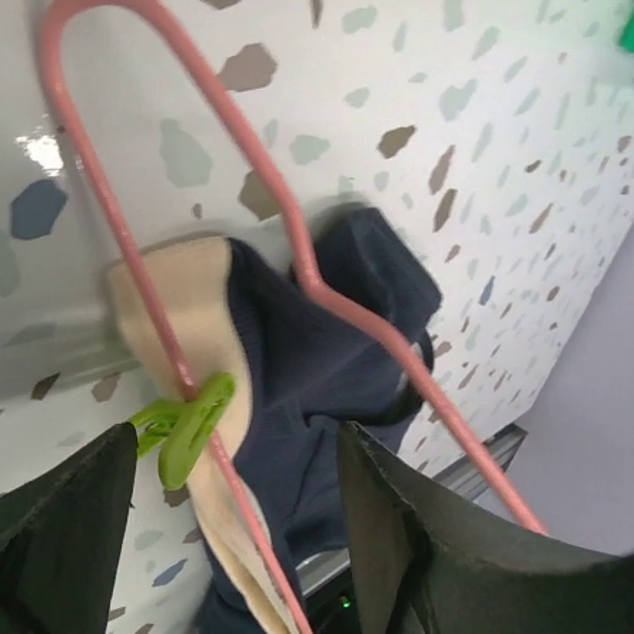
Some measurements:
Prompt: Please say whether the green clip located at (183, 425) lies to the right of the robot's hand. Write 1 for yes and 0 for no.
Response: 0

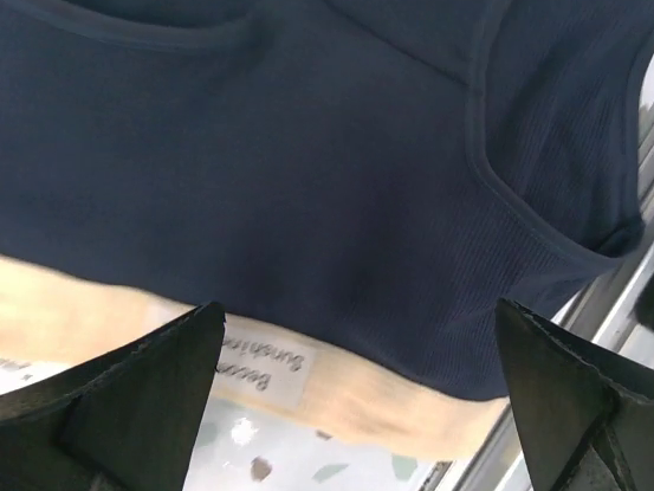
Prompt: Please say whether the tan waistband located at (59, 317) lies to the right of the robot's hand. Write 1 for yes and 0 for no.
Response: 0

